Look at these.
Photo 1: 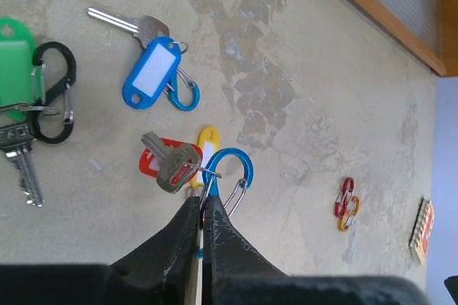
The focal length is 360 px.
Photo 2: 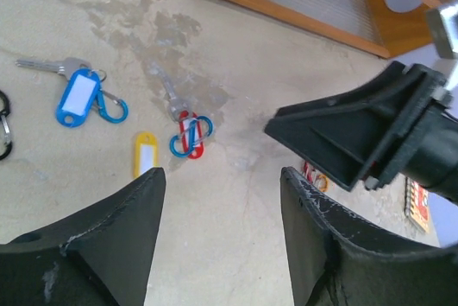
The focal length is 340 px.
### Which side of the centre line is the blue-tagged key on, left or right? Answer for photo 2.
left

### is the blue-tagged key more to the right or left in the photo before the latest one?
left

